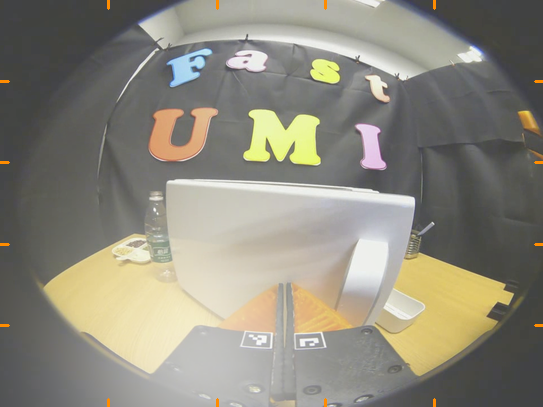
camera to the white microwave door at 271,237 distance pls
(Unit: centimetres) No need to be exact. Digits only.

15

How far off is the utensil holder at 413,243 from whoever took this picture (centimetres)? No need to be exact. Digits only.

44

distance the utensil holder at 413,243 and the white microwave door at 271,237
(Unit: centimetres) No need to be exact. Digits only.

55

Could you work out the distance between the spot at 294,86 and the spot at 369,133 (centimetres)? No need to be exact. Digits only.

47

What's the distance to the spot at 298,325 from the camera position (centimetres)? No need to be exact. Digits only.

8

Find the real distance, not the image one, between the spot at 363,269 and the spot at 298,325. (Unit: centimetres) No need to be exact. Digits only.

6

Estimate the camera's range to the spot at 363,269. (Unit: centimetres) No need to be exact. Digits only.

10

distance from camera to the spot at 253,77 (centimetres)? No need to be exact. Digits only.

69

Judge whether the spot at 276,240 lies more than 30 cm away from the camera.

No.

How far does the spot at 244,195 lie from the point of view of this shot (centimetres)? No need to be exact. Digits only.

16

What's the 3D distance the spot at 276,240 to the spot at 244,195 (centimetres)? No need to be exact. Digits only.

5

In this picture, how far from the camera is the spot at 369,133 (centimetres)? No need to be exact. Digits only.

76

